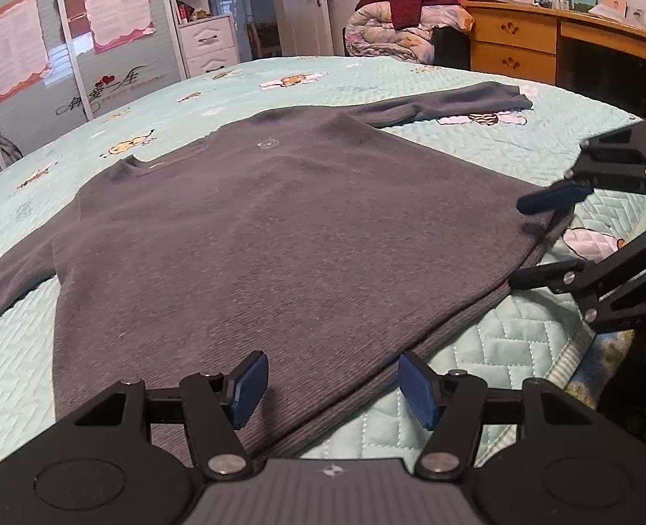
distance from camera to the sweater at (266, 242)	269 millimetres
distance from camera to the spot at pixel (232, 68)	1343 millimetres
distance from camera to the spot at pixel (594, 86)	1018 millimetres
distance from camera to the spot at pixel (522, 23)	999 millimetres
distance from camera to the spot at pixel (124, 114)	984 millimetres
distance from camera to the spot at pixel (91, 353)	200 millimetres
